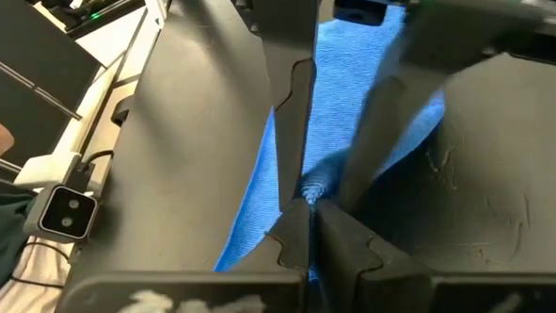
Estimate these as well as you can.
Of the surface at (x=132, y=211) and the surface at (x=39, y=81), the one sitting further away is the surface at (x=39, y=81).
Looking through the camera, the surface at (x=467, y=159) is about 18.6 centimetres away.
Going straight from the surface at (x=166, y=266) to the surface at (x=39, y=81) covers 247.2 centimetres.
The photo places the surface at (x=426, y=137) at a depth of 20.2 centimetres.
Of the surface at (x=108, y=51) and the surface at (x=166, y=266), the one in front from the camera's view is the surface at (x=166, y=266).
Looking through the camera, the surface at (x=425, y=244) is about 17.3 centimetres away.
